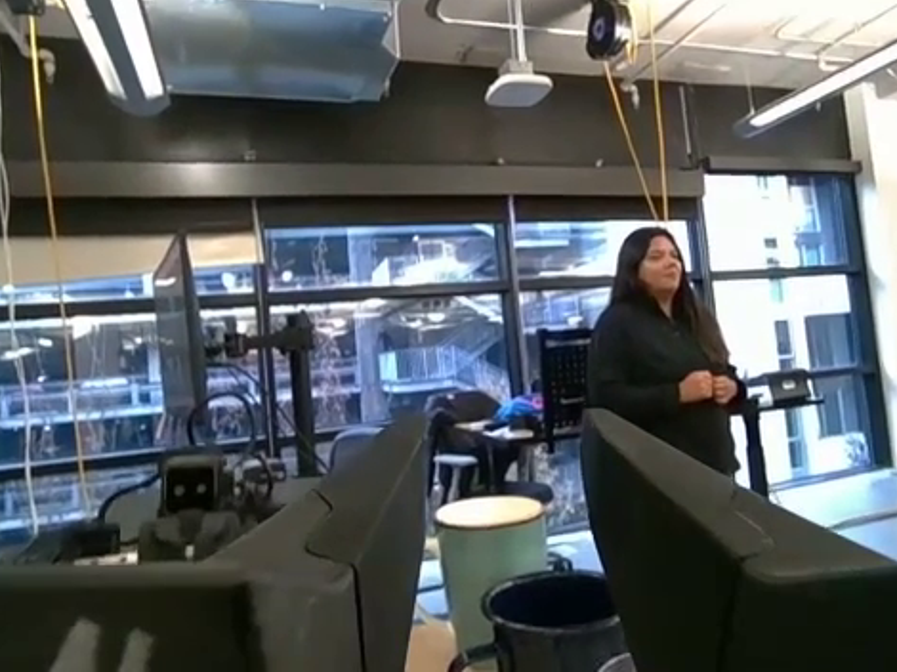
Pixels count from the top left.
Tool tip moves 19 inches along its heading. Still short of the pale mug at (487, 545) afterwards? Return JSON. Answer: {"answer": false}
